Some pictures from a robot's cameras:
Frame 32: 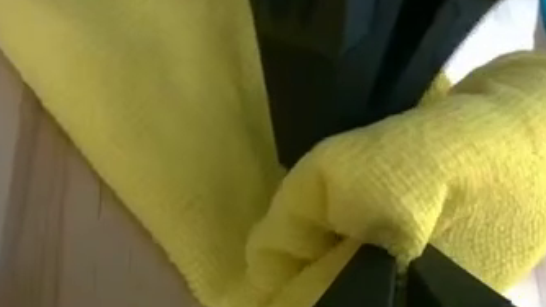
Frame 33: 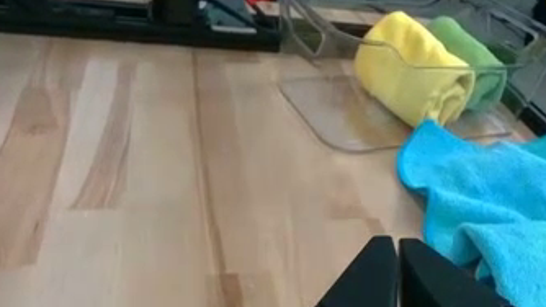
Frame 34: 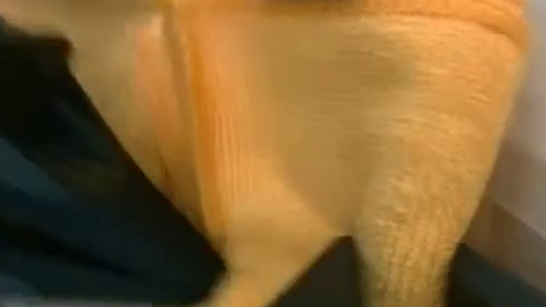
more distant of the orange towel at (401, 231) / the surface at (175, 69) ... The surface at (175, 69)
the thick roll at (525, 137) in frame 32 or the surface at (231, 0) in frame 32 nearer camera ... The thick roll at (525, 137) in frame 32
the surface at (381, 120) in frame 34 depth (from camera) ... 104 mm
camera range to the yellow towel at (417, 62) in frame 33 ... 503 mm
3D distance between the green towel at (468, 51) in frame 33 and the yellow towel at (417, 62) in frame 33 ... 76 mm
